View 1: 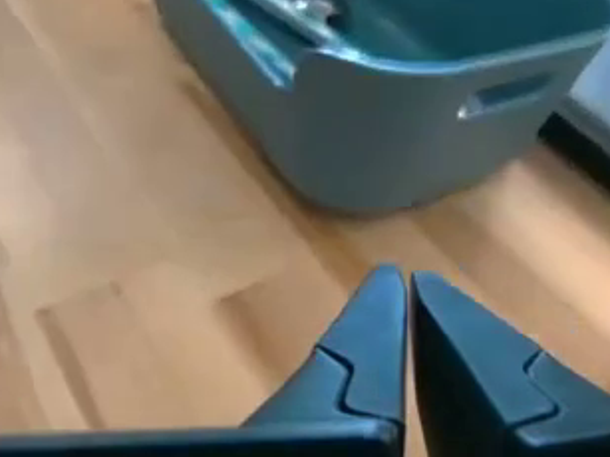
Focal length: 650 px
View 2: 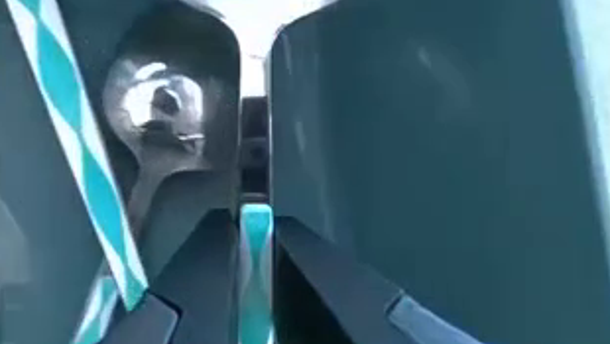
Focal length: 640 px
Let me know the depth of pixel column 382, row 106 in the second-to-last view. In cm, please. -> 19.7 cm.
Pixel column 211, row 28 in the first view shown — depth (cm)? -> 25.2 cm.
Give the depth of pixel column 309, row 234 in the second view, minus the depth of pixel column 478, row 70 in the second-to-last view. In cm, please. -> -9.2 cm.
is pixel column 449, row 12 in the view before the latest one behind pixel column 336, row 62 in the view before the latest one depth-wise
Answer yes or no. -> Yes.
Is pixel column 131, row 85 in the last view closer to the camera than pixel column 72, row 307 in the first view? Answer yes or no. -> Yes.
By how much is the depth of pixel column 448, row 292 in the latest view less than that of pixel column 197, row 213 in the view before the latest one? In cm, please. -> 8.7 cm.
